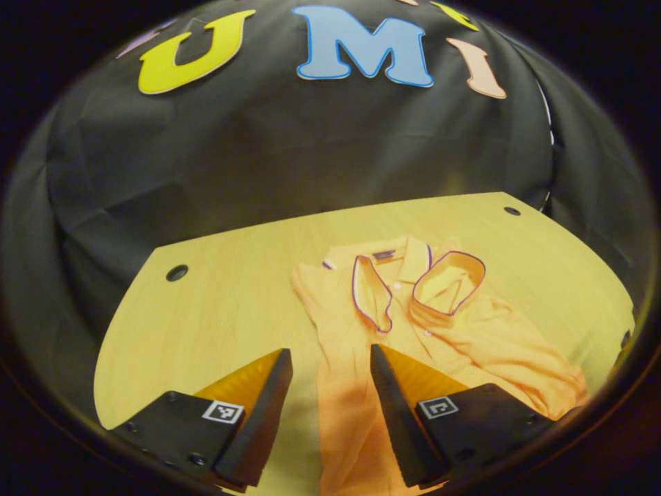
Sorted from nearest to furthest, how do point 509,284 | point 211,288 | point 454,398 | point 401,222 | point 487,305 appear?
point 454,398 → point 487,305 → point 509,284 → point 211,288 → point 401,222

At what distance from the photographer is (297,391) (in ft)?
0.595

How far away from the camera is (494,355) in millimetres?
163

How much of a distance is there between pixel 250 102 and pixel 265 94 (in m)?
0.038

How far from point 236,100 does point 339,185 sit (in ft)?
1.120

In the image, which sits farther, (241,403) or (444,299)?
(444,299)

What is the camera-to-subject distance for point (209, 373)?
19.6cm

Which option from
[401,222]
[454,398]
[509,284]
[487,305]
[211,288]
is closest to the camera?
[454,398]

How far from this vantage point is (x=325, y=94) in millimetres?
377

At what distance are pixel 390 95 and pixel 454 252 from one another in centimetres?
44.6

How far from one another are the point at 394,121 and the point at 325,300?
48.6 centimetres

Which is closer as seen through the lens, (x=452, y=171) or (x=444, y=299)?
(x=444, y=299)

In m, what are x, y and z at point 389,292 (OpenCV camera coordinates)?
(0.076, 0.064, 0.270)

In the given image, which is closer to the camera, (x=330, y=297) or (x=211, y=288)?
(x=330, y=297)

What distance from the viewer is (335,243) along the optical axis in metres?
0.412

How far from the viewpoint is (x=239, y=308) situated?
0.953 feet

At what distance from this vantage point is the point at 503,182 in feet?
1.848

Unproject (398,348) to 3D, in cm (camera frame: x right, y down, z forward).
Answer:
(7.4, 12.3, 20.7)

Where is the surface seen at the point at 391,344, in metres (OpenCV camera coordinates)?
(0.067, 0.118, 0.212)

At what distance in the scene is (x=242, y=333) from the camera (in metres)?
0.253

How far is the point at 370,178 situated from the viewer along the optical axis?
0.516 m

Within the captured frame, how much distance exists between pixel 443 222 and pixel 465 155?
0.956ft

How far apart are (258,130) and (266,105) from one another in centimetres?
7.1
